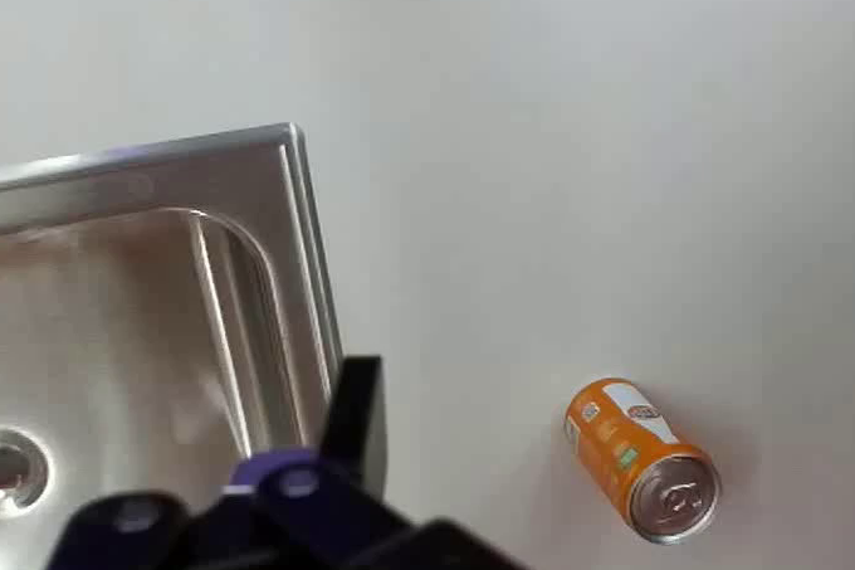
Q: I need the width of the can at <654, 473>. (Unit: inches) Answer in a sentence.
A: The real width of the can at <654, 473> is roughly 2.0 in.
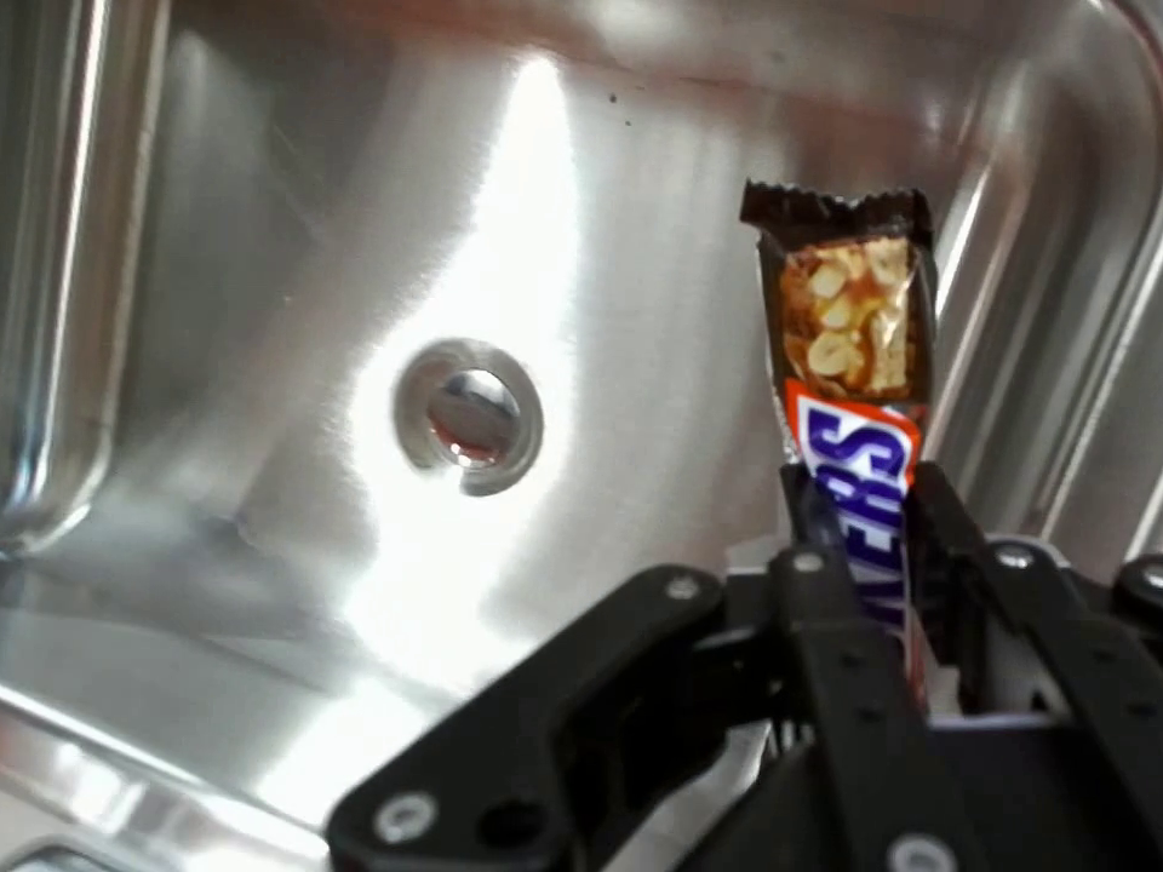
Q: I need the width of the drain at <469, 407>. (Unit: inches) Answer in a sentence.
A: The real width of the drain at <469, 407> is roughly 2.6 in.
